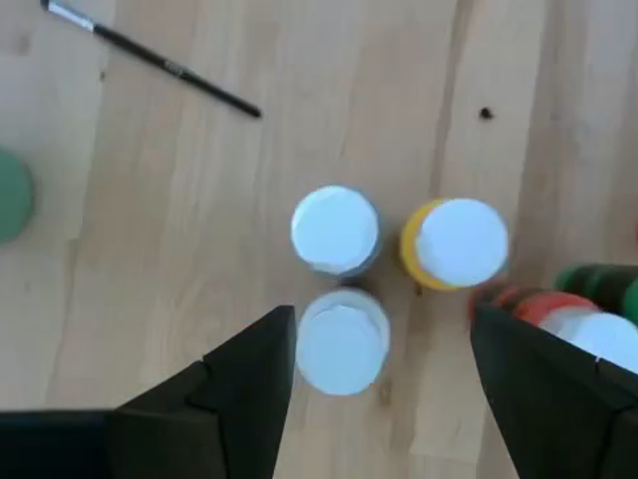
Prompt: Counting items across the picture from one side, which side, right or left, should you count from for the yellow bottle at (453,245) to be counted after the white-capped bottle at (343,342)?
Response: left

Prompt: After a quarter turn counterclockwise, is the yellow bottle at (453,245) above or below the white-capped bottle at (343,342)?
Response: above

